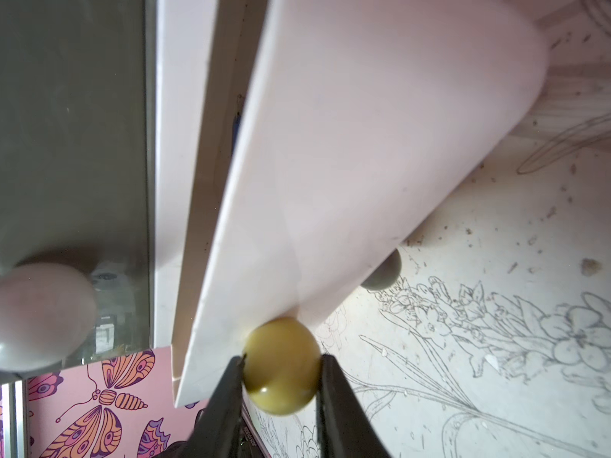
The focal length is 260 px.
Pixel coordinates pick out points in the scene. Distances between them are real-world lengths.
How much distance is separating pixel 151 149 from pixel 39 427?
0.799 m

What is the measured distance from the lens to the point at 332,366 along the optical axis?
8.7 cm

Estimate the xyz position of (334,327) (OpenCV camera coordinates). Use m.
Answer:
(0.025, 0.083, 0.240)

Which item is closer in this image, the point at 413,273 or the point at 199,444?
the point at 199,444

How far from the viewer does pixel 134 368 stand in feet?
1.952

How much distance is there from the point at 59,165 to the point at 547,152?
0.560 feet

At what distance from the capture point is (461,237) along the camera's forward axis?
0.483 ft

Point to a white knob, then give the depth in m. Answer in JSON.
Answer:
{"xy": [29, 316], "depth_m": 0.064}

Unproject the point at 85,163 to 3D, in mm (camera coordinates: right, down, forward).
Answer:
(-52, -14, 56)

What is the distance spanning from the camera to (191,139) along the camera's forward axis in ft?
0.202

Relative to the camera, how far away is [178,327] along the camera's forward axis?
0.486ft

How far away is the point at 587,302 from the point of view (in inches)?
4.37

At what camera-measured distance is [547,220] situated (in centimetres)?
11.9

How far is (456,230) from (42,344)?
17.9cm

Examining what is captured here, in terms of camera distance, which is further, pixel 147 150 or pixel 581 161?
pixel 581 161

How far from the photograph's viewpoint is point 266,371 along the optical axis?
0.085m

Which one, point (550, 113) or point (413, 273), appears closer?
point (550, 113)

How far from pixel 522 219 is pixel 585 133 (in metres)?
0.036
